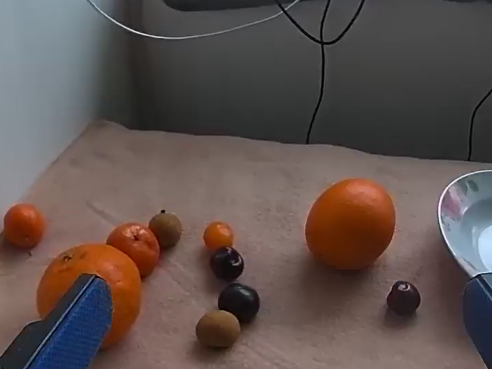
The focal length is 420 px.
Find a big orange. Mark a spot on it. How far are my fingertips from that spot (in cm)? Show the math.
Where the fingertips would meet: at (286, 264), depth ≈ 13.1 cm
Big orange: at (350, 220), depth ≈ 28.4 cm
Ahead = object depth − fingertip depth = 28.4 − 13.1 = 15.3 cm
Right of the fingertips ≈ 4.4 cm
Down from the fingertips ≈ 1.0 cm
Distance = √(ahead² + right² + down²) = √(15.3² + 4.4² + 1.0²) = 16.0 cm
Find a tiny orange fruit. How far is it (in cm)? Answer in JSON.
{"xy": [22, 223], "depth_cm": 29.1}
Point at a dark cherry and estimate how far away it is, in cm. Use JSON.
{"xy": [226, 263], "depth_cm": 29.1}
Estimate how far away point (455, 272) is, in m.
0.308
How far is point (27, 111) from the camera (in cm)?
33.8
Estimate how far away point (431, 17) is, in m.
0.503
